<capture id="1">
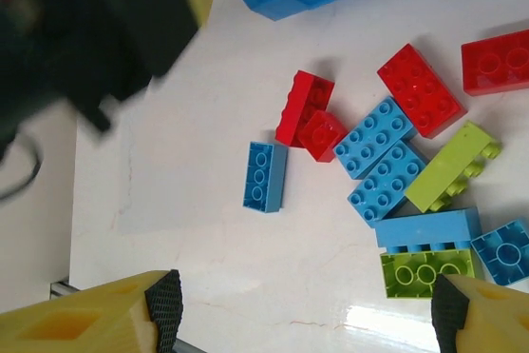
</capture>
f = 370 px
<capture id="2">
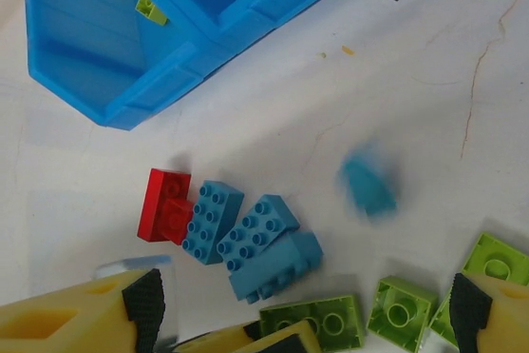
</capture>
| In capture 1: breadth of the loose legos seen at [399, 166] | 3.2cm |
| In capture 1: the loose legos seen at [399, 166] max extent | 6.2cm |
